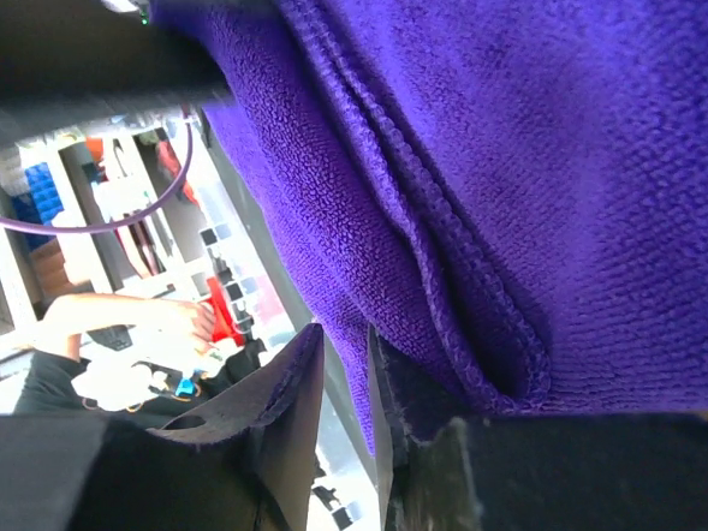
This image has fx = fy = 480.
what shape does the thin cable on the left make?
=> a curved arc
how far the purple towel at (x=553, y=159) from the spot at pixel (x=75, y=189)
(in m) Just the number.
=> 2.65
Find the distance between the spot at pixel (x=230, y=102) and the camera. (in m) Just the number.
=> 0.14
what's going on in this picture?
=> a robot gripper is up close to a purple towel, with a person's arm and cluttered shelves in the background.
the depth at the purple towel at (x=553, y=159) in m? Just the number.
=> 0.08
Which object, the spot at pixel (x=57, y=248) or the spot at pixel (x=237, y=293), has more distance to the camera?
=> spot at pixel (x=57, y=248)
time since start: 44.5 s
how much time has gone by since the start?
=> it's been 44.5 seconds since the start.
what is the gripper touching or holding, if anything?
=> a purple towel
